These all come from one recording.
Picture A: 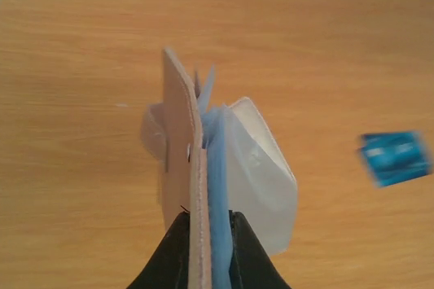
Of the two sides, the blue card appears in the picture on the right.
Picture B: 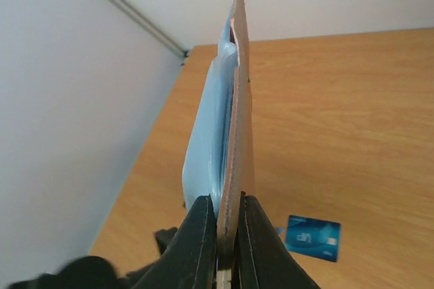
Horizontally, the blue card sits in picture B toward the right.
